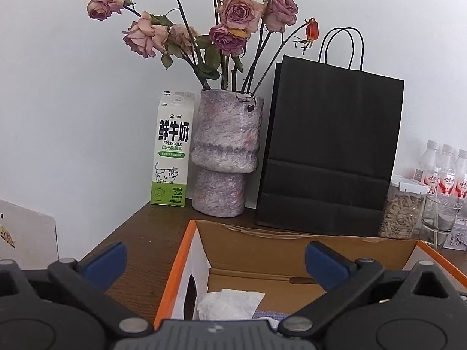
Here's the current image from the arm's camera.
**If I'm looking through this camera, how far away is the black paper bag in centimetres? Tell me briefly.**
Roughly 48.5 centimetres from the viewpoint.

**Give me the width of the milk carton, please. Give it in centimetres. Answer in a sentence.**
I'd estimate 6.9 centimetres.

**Need the milk carton's length. Give it in centimetres. Tell me briefly.**
Around 23.3 centimetres long.

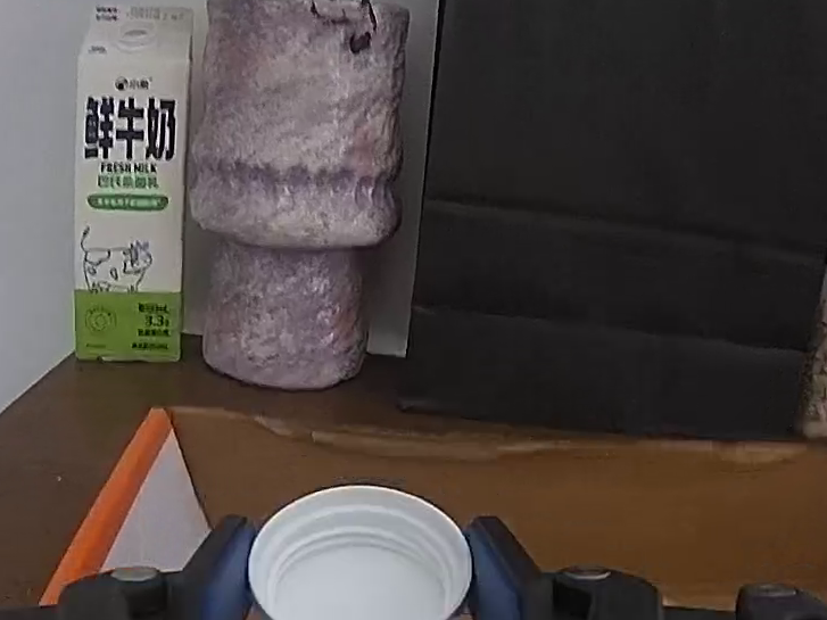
**If I'm looking through this camera, how far away is the black paper bag in centimetres? Tell me briefly.**
Roughly 46.1 centimetres from the viewpoint.

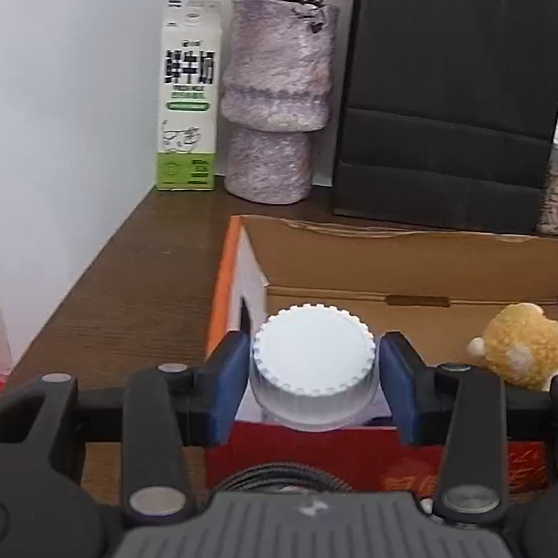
**If I'm looking through this camera, how far away is the yellow-and-white plush toy in centimetres? Tell me briefly.**
Roughly 34.6 centimetres from the viewpoint.

